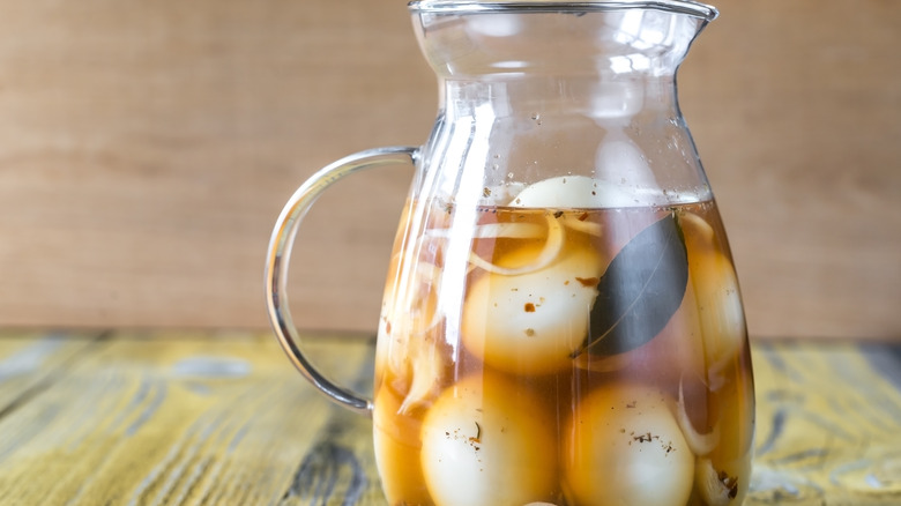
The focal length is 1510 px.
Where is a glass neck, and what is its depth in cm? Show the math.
Pixel: (560, 97)
Edges: (440, 97), (676, 97)
Span in pixels = 676 - 440 = 236 px
Physical span: about 8.0 cm
Depth = focal length * physical span / span in pixels = 1510 * 8.0 / 236 = 51.2 cm
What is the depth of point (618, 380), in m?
0.49
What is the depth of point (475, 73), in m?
0.52
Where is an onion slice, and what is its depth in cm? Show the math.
Pixel: (496, 231)
Edges: (425, 232), (543, 230)
Span in pixels = sqrt((543 - 425)^2 + (232 - 230)^2) = 118 px
Physical span: about 3.9 cm
Depth = focal length * physical span / span in pixels = 1510 * 3.9 / 118 = 49.9 cm
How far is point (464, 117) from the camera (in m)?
0.53
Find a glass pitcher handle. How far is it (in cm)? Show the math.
Pixel: (284, 253)
Edges: (296, 366), (337, 161)
Span in pixels = sqrt((337 - 296)^2 + (366 - 161)^2) = 209 px
Physical span: about 7.8 cm
Depth = focal length * physical span / span in pixels = 1510 * 7.8 / 209 = 56.4 cm
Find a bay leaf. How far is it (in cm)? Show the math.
Pixel: (639, 290)
Edges: (601, 355), (678, 224)
Span in pixels = sqrt((678 - 601)^2 + (355 - 224)^2) = 152 px
Physical span: about 5.0 cm
Depth = focal length * physical span / span in pixels = 1510 * 5.0 / 152 = 49.7 cm
